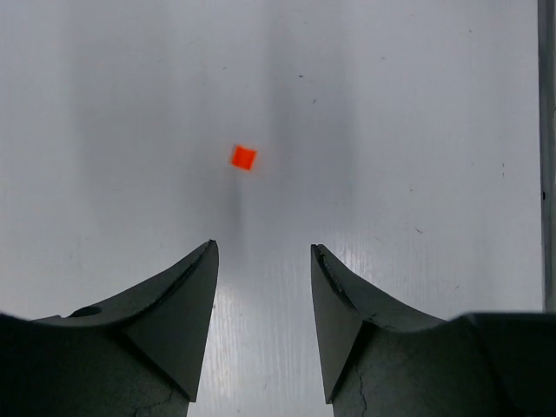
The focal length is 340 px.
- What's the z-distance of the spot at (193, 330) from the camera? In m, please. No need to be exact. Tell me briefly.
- The spot at (193, 330) sits 0.11 m from the camera.
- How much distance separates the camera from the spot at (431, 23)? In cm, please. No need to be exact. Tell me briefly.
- The distance between the lens and the spot at (431, 23) is 28 cm.
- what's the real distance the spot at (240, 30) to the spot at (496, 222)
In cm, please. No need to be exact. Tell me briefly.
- distance from the spot at (240, 30) to the spot at (496, 222) is roughly 27 cm
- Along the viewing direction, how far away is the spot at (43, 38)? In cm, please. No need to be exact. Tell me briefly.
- The spot at (43, 38) has a depth from the camera of 26 cm.
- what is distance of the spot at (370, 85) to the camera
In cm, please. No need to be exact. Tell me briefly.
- Relative to the camera, the spot at (370, 85) sits at a depth of 28 cm.
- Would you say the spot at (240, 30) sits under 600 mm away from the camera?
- Yes.
